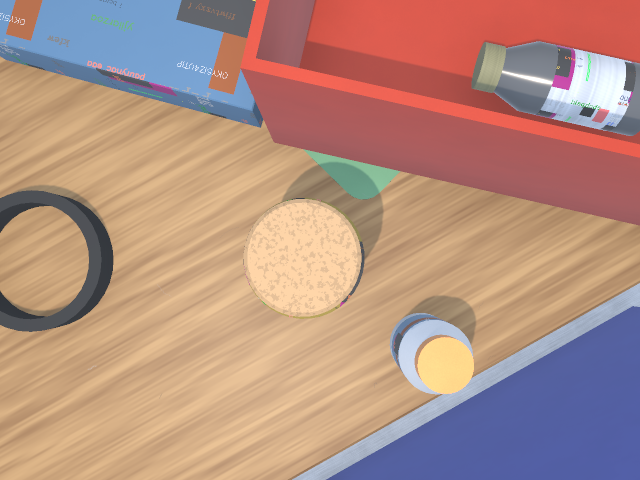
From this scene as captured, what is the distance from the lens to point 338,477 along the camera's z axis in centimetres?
113.5

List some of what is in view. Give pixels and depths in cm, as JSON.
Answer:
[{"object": "bottle", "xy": [563, 84], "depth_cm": 40.1}, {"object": "jar", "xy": [304, 258], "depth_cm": 31.0}]

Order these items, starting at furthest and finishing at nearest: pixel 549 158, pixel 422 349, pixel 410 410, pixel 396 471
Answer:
pixel 396 471 > pixel 410 410 > pixel 422 349 > pixel 549 158

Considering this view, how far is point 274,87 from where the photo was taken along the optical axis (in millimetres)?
299

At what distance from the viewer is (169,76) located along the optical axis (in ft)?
1.32

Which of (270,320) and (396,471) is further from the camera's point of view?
(396,471)

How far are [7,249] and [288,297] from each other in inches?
9.69

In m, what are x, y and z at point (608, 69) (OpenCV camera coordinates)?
(0.177, -0.105, 0.401)

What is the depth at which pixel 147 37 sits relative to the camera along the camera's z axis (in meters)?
0.40

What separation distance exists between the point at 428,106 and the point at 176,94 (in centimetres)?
19.5

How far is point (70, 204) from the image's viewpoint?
427 millimetres

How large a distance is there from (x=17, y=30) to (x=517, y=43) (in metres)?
0.33

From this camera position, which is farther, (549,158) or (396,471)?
(396,471)

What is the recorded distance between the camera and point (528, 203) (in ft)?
1.46

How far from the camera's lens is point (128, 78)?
1.324 feet

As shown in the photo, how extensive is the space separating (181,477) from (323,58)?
30.1 centimetres

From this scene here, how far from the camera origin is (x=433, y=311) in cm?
44.4

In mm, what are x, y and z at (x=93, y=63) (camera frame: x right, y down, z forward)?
(-139, -109, 402)
